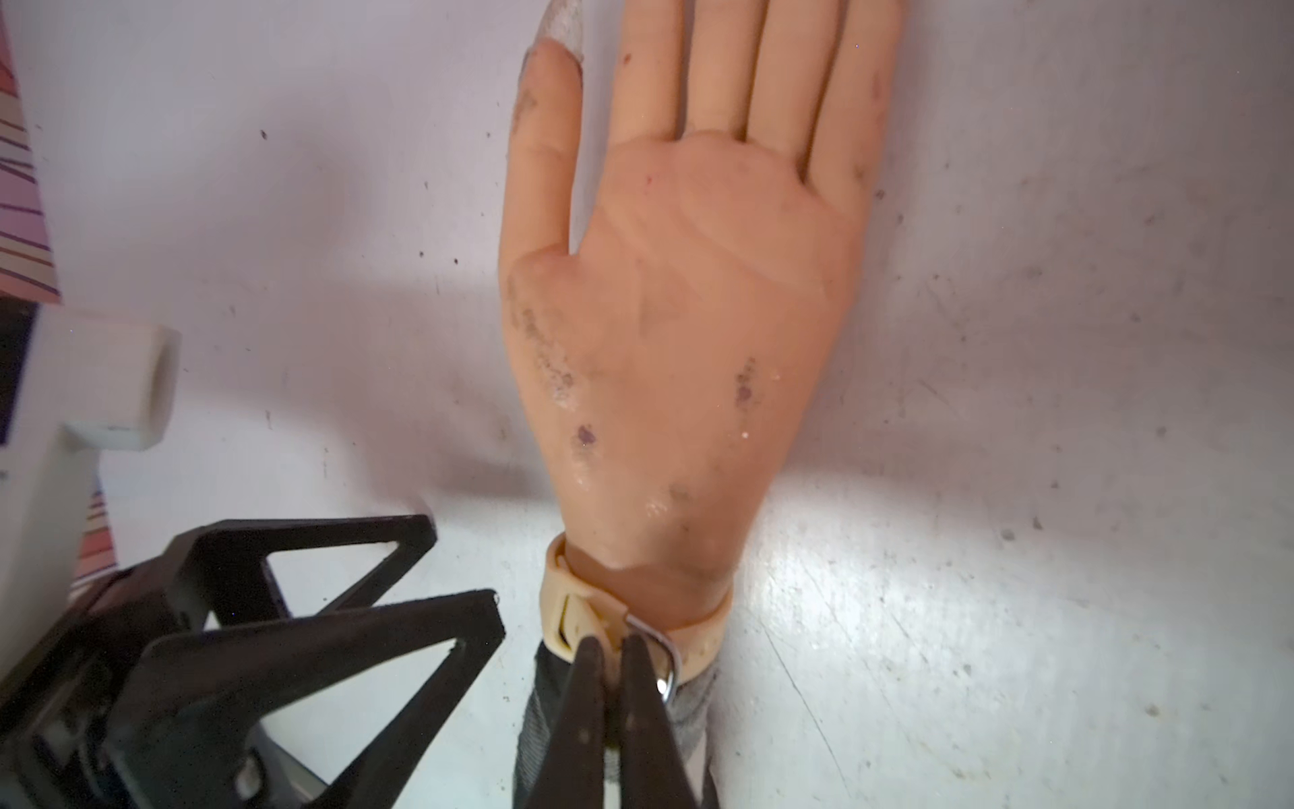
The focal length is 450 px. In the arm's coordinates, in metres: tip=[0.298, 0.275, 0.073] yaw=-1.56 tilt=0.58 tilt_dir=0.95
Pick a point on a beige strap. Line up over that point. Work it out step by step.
Beige strap: at (568, 599)
Spot straight below the gripper: (663, 622)
Error right in the picture ~ -0.020 m
Error up in the picture ~ 0.005 m
Picture right, in the arm's axes = (cos(yaw), sin(yaw)) = (cos(-1.56), sin(-1.56)) = (0.011, -1.000)
Picture up, in the arm's axes = (-sin(yaw), cos(yaw)) = (1.000, 0.011)
Move = error right * picture right + error up * picture up = -0.020 * (0.011, -1.000) + 0.005 * (1.000, 0.011) = (0.005, 0.020) m
Target = tip + move = (0.298, 0.275) + (0.005, 0.020) = (0.303, 0.295) m
Length of the move = sqrt(0.005**2 + 0.020**2) = 0.021 m
Lined up before the move (within 0.02 m)? 0.021 >= 0.02, so no
